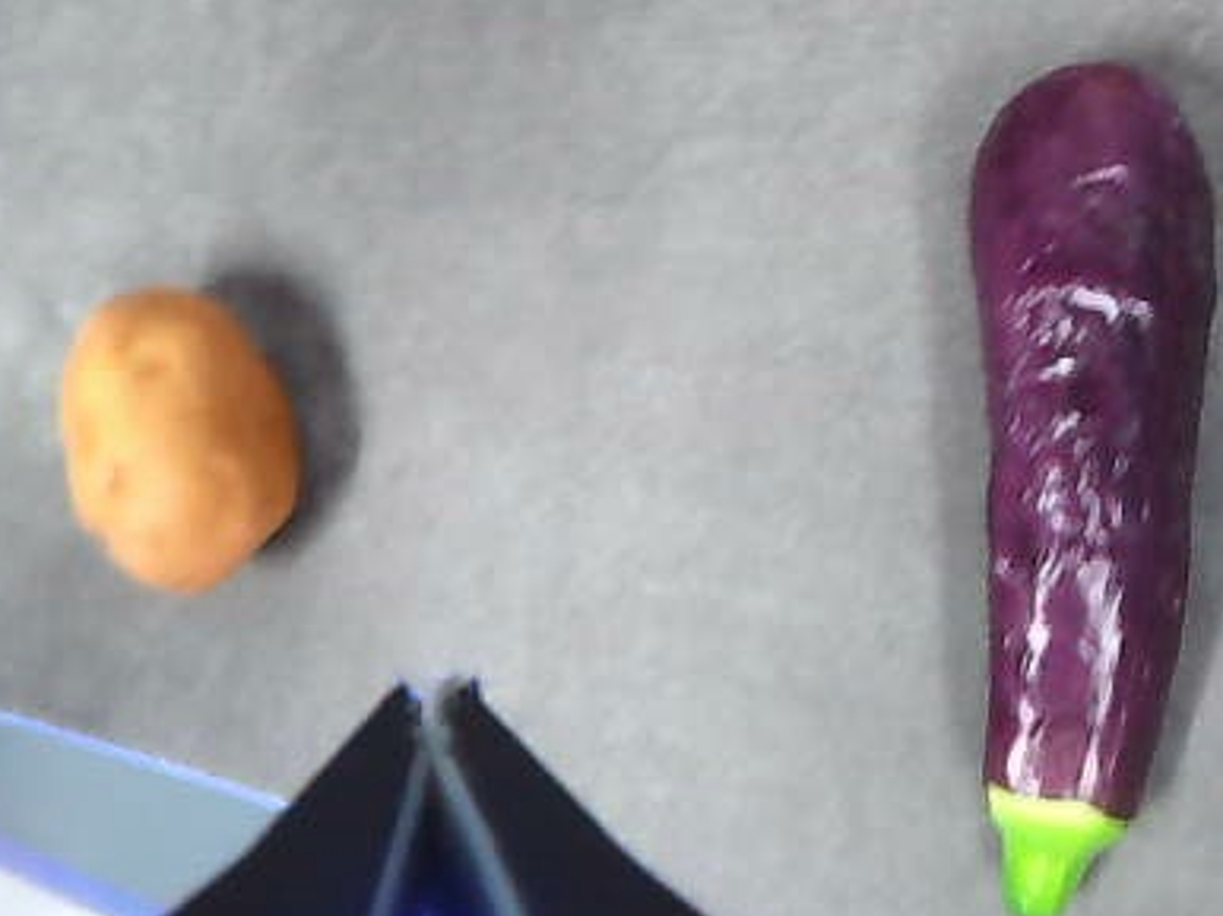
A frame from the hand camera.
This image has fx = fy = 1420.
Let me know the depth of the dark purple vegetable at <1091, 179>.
0.267m
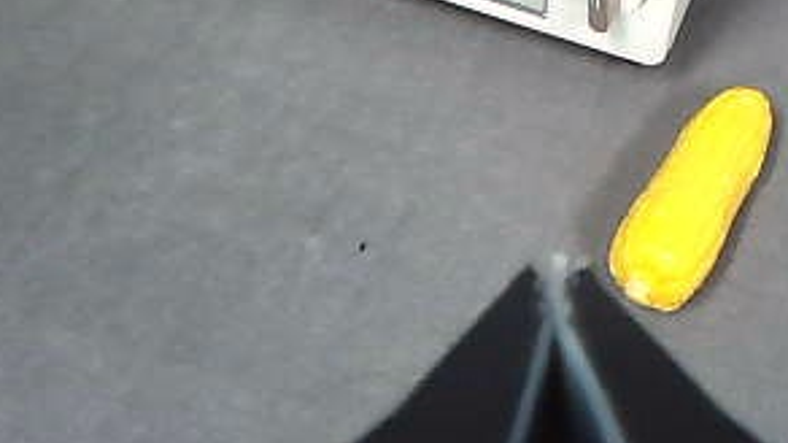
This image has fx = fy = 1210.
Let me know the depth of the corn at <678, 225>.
0.537m
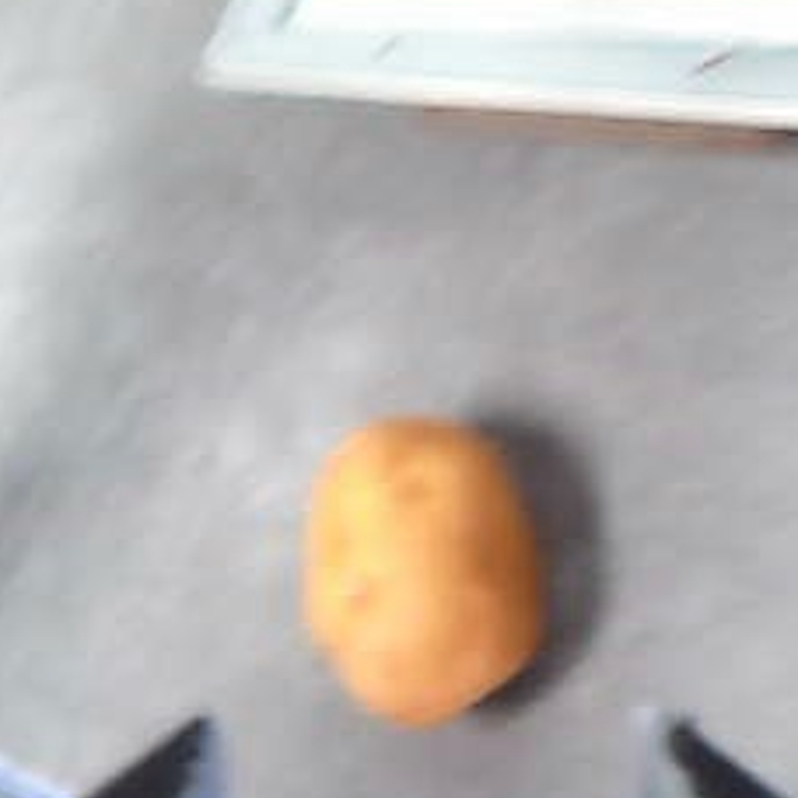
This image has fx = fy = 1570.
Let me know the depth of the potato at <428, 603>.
0.413m
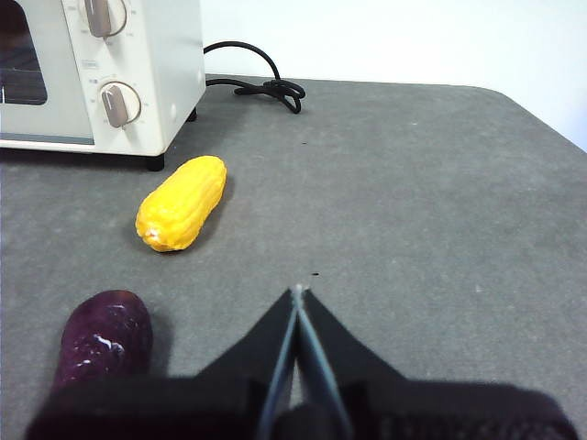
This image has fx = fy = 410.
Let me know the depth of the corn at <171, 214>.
0.303m
